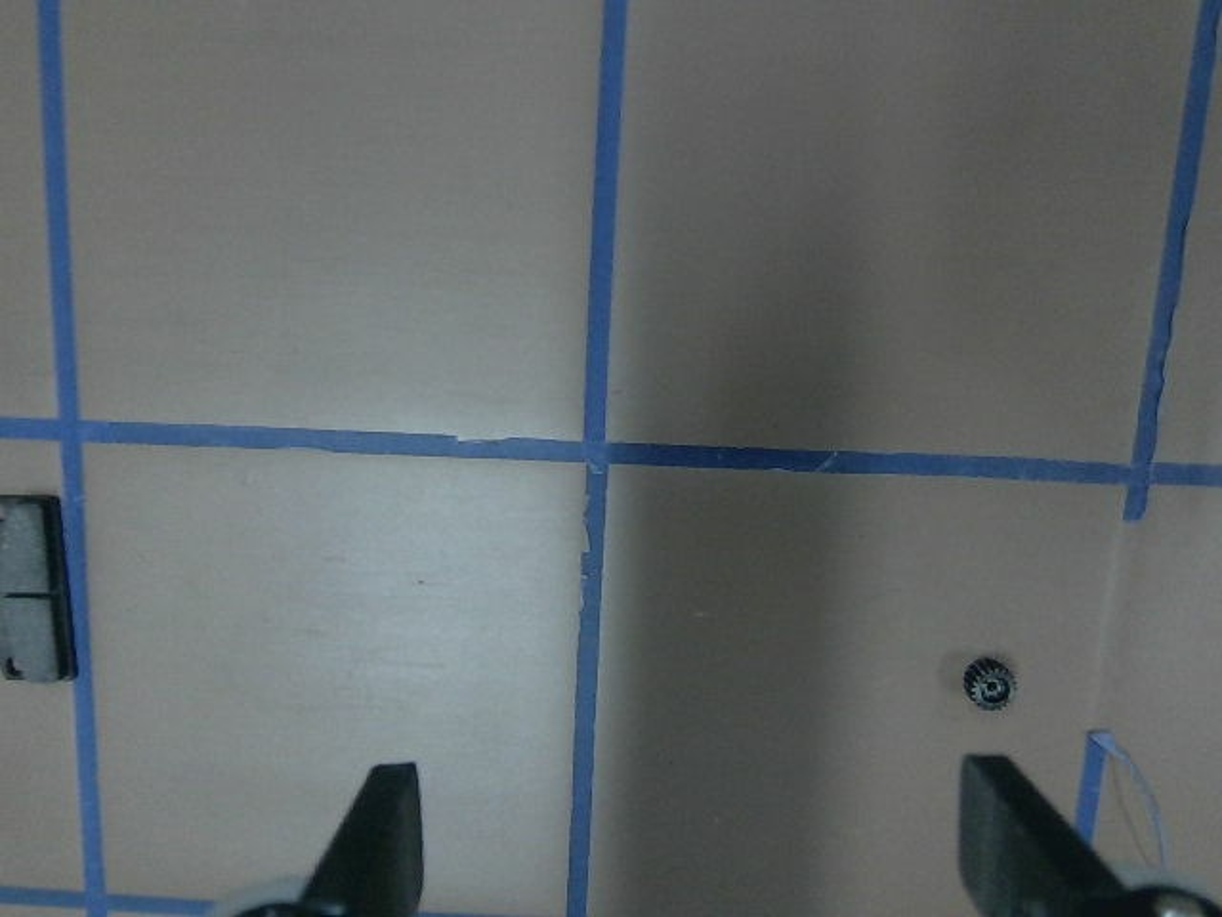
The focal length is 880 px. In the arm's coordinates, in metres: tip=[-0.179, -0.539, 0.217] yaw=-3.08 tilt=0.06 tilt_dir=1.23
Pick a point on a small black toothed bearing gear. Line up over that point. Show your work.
Small black toothed bearing gear: pixel (990, 682)
Where the gripper would land: (657, 509)
Offset right in the image ≈ 0.146 m
Offset up in the image ≈ -0.080 m
Image right, in the arm's axes = (cos(yaw), sin(yaw)) = (cos(-3.08), sin(-3.08)) = (-0.998, -0.062)
Image up, in the arm's axes = (-sin(yaw), cos(yaw)) = (0.062, -0.998)
Move = offset right * image right + offset up * image up = 0.146 * (-0.998, -0.062) + (-0.080) * (0.062, -0.998) = (-0.151, 0.071) m
Goal = tip + move = (-0.179, -0.539) + (-0.151, 0.071) = (-0.330, -0.468) m
Distance to move = sqrt((-0.151)^2 + 0.071^2) = 0.167 m
Lined up already (within 0.02 m)? 0.167 >= 0.02, so no
